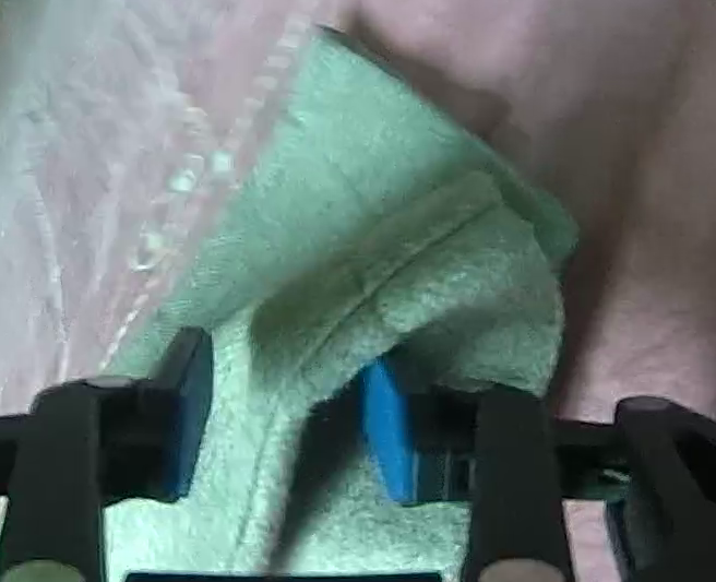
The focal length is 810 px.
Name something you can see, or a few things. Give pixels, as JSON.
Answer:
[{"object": "pants", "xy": [394, 225]}]

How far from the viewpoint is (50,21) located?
725 mm

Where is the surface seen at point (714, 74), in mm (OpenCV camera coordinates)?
(68, -38, 140)

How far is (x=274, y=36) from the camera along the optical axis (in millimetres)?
288

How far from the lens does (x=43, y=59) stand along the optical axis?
681mm

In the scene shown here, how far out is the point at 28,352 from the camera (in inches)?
16.72

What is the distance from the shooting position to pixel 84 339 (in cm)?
35.8

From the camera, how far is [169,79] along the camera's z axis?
14.53 inches

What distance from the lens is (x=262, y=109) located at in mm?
276

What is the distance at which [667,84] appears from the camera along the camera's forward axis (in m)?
0.149

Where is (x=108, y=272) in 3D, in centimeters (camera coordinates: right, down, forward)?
(-11.2, -0.7, 35.8)
